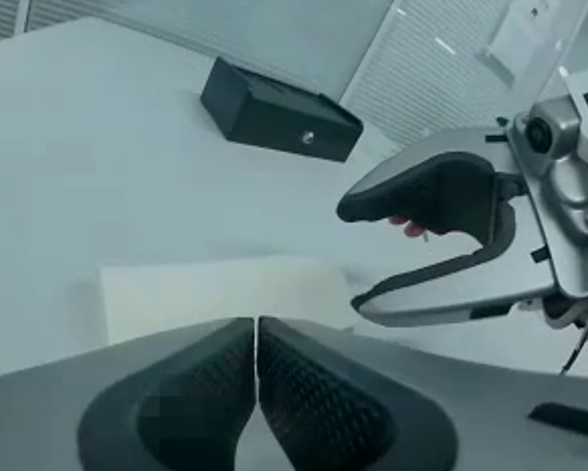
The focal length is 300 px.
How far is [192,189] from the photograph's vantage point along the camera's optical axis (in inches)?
11.14

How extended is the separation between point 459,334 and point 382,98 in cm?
106.1

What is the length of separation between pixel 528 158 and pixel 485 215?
0.052 meters

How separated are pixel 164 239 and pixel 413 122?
1.309 metres

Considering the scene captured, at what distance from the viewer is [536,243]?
0.440ft

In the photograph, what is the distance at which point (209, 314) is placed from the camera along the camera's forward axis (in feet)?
0.618

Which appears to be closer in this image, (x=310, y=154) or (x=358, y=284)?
(x=358, y=284)

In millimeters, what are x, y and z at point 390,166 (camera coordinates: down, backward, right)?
(-44, -195, 64)

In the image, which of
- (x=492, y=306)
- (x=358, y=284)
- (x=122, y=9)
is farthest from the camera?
(x=122, y=9)

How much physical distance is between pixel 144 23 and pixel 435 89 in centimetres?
117.3

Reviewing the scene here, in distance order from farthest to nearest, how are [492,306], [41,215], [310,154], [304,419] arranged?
[310,154] > [41,215] > [492,306] > [304,419]

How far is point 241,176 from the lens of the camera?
1.133 ft

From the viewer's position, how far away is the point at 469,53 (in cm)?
109.2

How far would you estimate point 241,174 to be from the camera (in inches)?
13.68

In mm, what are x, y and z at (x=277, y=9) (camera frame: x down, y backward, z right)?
(-703, -788, -38)

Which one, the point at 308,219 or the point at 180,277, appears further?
the point at 308,219

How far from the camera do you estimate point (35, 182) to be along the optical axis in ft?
0.606

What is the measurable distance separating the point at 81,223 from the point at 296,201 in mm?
235

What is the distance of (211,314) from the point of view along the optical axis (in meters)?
0.189

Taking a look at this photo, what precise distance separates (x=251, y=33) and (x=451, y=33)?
2.714 feet

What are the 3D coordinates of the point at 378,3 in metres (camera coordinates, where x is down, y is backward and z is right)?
(-0.786, -0.854, 0.317)

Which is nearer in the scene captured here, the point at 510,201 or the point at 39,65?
the point at 510,201

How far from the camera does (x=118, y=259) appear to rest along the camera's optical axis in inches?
7.33
